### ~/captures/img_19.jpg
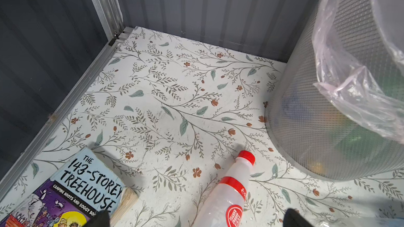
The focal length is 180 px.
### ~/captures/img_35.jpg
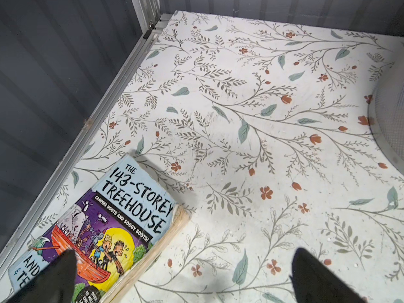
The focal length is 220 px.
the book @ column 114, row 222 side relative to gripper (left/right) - left
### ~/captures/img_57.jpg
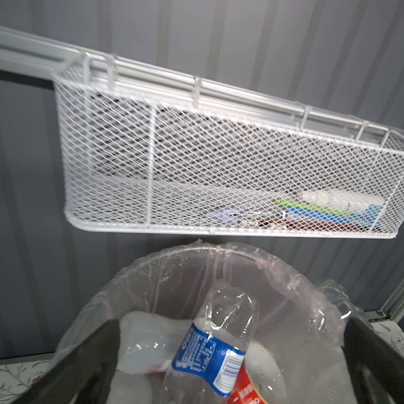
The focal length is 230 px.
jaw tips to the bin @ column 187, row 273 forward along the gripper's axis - 6.7 in
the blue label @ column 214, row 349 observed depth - 8.0 in
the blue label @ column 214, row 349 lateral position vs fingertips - 0.5 in to the left
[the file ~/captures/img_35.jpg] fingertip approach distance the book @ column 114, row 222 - 5.4 in
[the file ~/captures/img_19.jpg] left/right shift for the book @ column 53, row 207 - 8.1 in to the left
